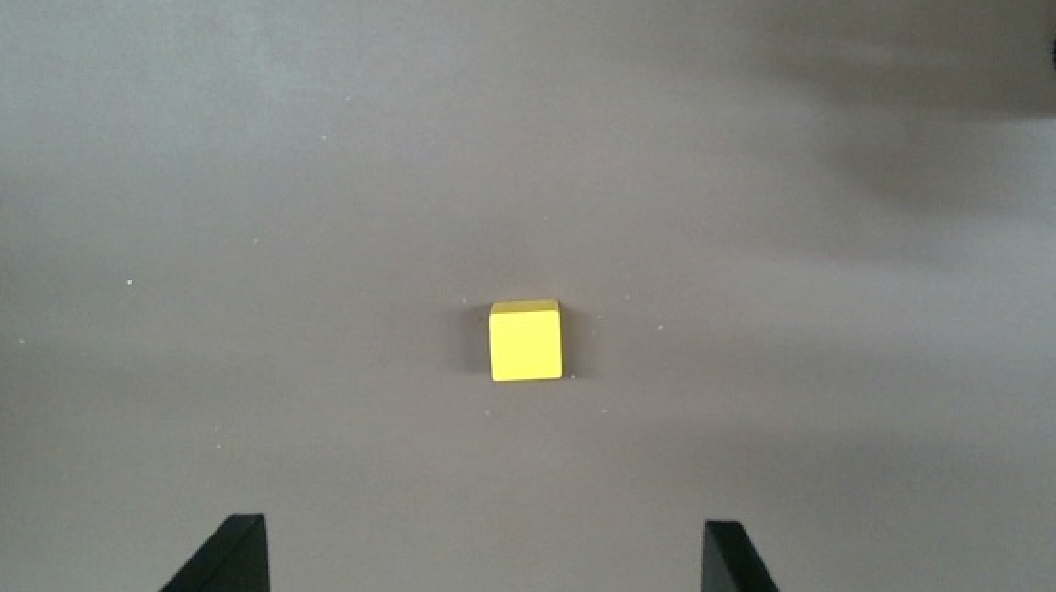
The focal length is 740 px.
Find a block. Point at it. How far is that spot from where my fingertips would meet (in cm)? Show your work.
Where the fingertips would meet: at (492, 539), depth ≈ 16.4 cm
Block: at (524, 340), depth ≈ 52.3 cm
Ahead = object depth − fingertip depth = 52.3 − 16.4 = 35.9 cm
Right of the fingertips ≈ -0.1 cm
Down from the fingertips ≈ -1.0 cm
Distance = √(ahead² + right² + down²) = √(35.9² + (-0.1)² + (-1.0)²) = 35.9 cm
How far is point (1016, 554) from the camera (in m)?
0.592
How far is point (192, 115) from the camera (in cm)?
55.6
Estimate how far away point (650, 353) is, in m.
0.575
